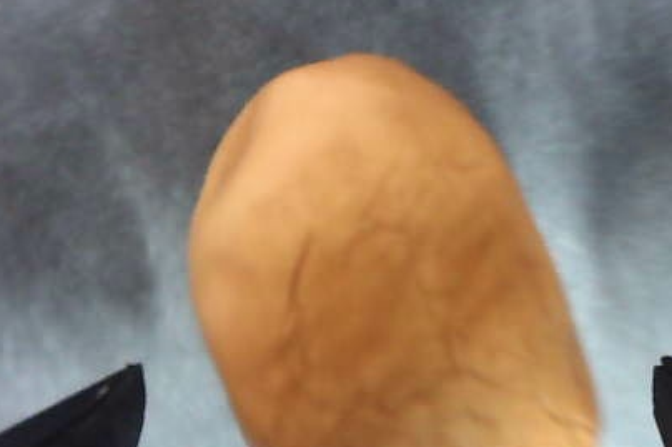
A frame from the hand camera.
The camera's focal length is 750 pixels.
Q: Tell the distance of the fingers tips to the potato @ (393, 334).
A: 26 millimeters away.
